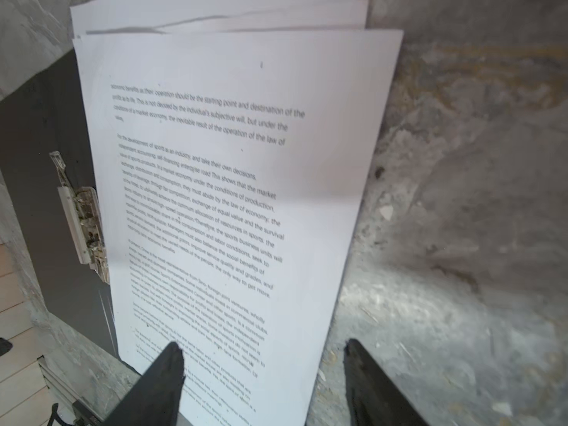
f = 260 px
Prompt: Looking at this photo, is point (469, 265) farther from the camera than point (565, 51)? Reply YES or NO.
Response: YES

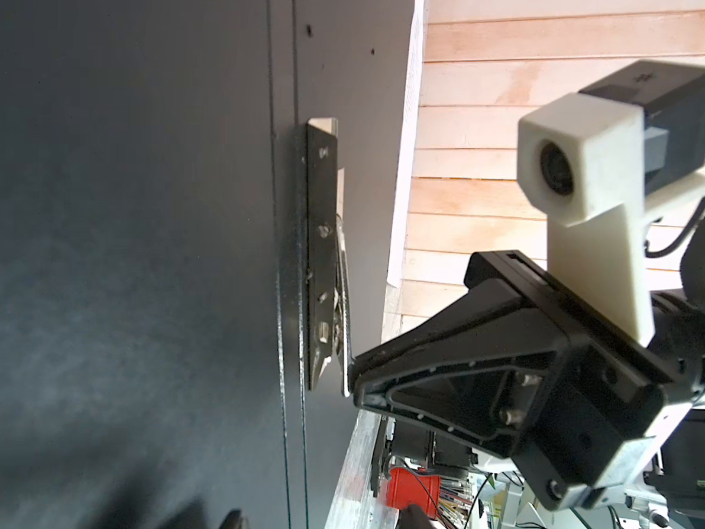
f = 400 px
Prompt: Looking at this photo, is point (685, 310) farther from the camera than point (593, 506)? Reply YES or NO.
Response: YES

